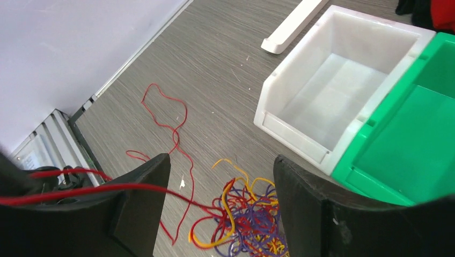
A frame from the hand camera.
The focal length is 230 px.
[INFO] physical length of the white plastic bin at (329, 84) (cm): 18.4
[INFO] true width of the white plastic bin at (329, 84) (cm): 12.1
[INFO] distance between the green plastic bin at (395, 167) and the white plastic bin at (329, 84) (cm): 14.1
